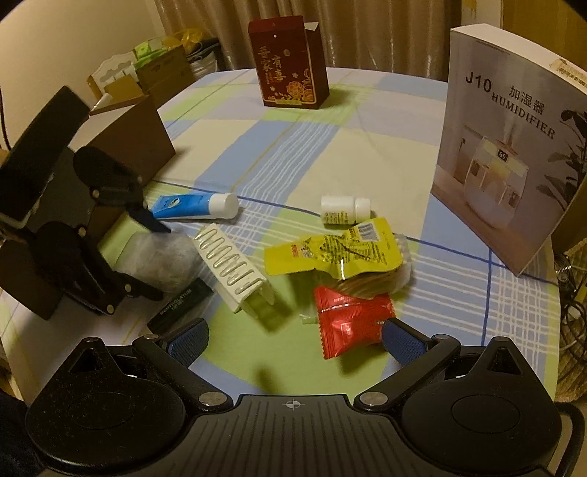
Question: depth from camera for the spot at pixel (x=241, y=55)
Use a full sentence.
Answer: The spot at pixel (x=241, y=55) lies at roughly 136.9 centimeters from the camera.

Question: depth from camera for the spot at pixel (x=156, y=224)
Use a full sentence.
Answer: The spot at pixel (x=156, y=224) lies at roughly 25.3 centimeters from the camera.

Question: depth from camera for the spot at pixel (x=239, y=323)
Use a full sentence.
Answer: The spot at pixel (x=239, y=323) lies at roughly 22.2 centimeters from the camera.

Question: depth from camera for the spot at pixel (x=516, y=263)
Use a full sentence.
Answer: The spot at pixel (x=516, y=263) lies at roughly 19.0 centimeters from the camera.

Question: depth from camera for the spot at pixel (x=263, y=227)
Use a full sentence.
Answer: The spot at pixel (x=263, y=227) lies at roughly 28.1 centimeters from the camera.

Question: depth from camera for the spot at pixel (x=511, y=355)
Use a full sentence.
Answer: The spot at pixel (x=511, y=355) lies at roughly 6.4 centimeters from the camera.

